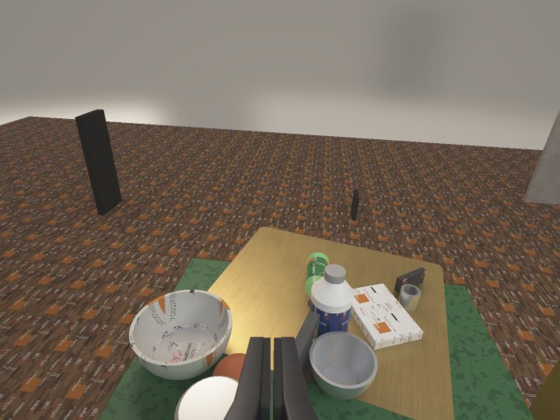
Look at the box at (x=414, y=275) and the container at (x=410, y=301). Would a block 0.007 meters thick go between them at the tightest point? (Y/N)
Y

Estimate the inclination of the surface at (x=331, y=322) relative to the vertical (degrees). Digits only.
0

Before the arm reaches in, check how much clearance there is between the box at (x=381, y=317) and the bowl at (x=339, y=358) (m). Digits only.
0.043

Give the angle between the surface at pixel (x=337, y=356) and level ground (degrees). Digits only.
63

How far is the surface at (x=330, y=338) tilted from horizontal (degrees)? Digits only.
80

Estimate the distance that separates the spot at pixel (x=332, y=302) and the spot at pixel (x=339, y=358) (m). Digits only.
0.088

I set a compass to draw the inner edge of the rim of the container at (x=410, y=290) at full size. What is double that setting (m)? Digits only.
0.025

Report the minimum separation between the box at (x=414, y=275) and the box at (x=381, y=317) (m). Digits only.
0.022

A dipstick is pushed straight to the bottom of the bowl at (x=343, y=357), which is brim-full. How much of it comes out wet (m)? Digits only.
0.046

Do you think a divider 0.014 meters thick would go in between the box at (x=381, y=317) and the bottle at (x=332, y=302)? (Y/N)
Y

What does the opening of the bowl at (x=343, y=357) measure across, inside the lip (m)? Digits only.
0.081

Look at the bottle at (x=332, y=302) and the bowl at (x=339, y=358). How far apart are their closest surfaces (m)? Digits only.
0.007

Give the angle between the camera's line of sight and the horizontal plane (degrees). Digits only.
28

